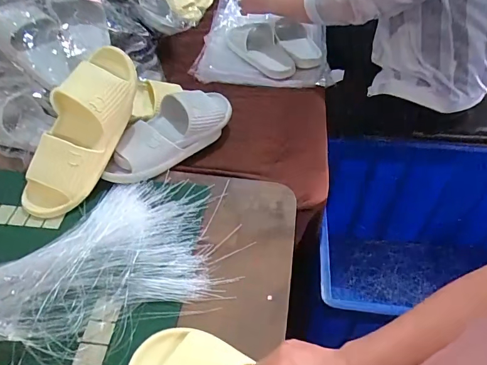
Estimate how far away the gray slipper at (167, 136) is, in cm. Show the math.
Edges: (101, 176), (229, 100)
True span across the line of sight ~ 28.5 cm
Apparent span = sqrt((229 - 101)**2 + (176 - 100)**2) = 149 px
Focal length ~ 380 px
Depth = focal length * true span / apparent span = 380 * 28.5 / 149 = 72.7 cm
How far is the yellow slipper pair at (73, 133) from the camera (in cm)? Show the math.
Edges: (109, 45), (55, 217)
True span across the line of sight ~ 30.6 cm
Apparent span = sqrt((109 - 55)**2 + (217 - 45)**2) = 180 px
Depth = focal length * true span / apparent span = 380 * 30.6 / 180 = 64.6 cm
